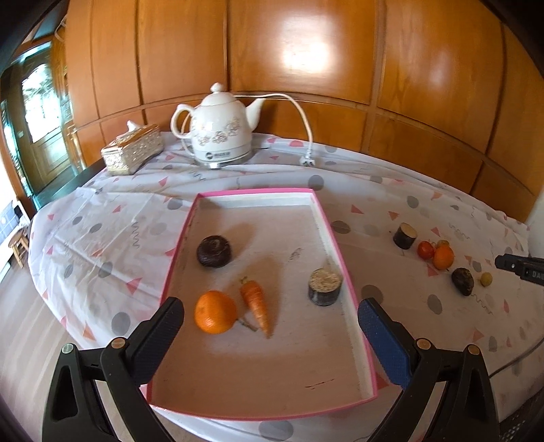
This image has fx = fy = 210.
> relative to the camera, is the pink-rimmed box at pixel (x=314, y=366) farther or closer than the white floral kettle?
closer
> In this photo, which way must the white floral kettle travel vertically to reach the pink-rimmed box at pixel (x=314, y=366): up or down?
down
> does moving the white floral kettle to the dark round fruit at pixel (x=214, y=249) mean bringing it closer to the camera or farther from the camera?
closer
